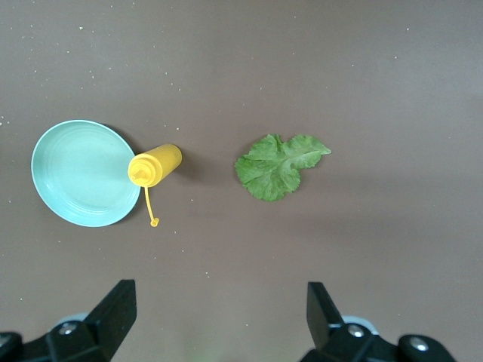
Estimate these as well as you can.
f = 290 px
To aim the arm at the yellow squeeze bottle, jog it 10.8 cm left and 5.5 cm up.
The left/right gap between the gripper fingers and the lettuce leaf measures 5.8 cm right.
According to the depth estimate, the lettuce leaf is 53.4 cm from the camera.
